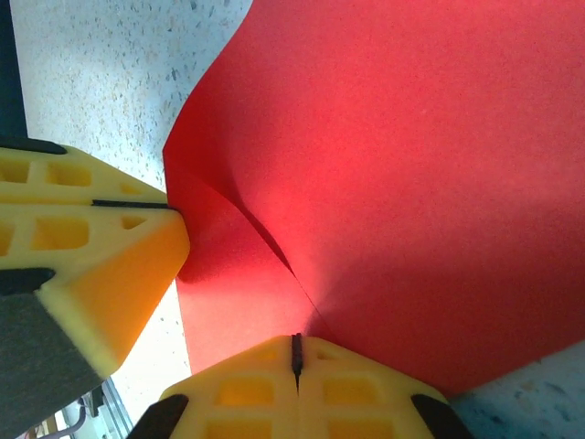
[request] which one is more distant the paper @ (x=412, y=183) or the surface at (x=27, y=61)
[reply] The surface at (x=27, y=61), I'd say.
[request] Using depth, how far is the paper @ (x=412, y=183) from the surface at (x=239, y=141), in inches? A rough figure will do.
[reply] About 2 in apart.
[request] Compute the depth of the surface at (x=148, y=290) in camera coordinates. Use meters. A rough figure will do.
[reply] Its depth is about 0.09 m.
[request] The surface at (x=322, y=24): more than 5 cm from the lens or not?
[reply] yes
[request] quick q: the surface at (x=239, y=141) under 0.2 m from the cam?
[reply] yes
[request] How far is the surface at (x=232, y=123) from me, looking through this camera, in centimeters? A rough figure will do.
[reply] 10 cm or so.
